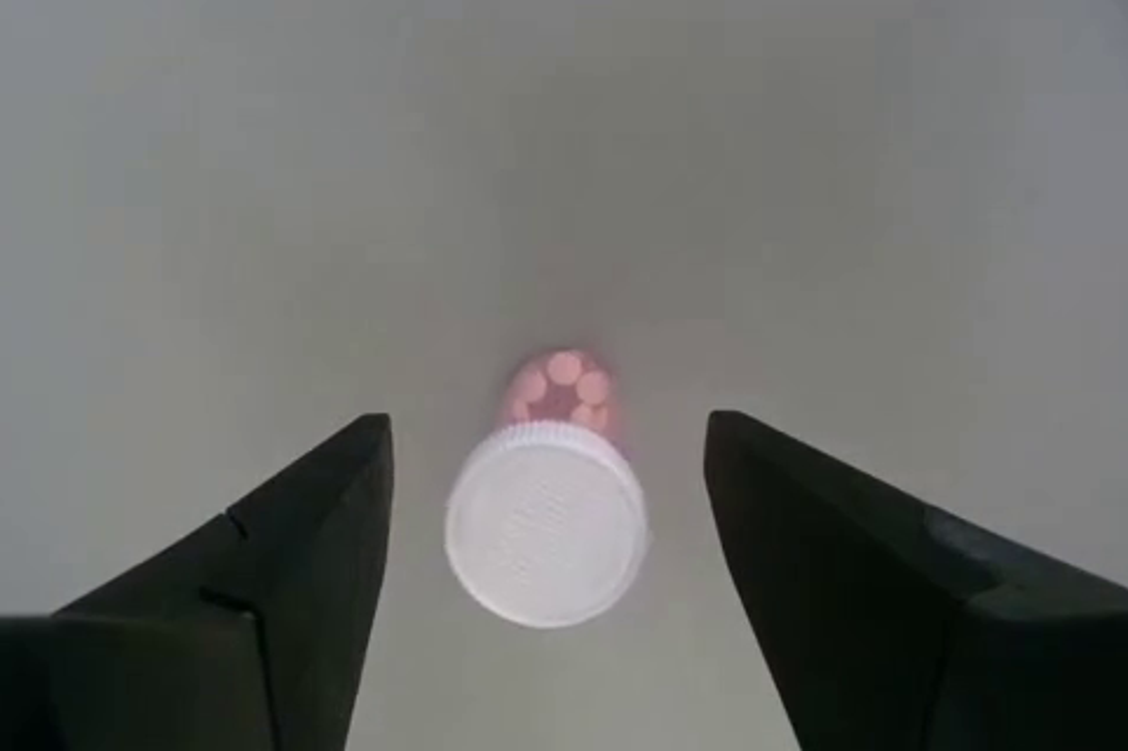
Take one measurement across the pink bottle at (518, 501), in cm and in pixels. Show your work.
Physical size: about 2.5 cm
Opposite edges: (444, 524), (632, 467)
Size in pixels = sqrt((632 - 444)^2 + (524 - 467)^2) = 196 px
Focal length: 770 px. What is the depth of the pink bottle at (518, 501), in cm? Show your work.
Depth = focal length * physical size / size in pixels = 770 * 2.5 / 196 = 9.8 cm
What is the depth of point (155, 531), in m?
0.174
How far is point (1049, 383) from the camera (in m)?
0.142
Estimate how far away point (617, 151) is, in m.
0.148
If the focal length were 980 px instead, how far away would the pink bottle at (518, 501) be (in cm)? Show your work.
Depth = focal length * physical size / size in pixels = 980 * 2.5 / 196 = 12.5 cm
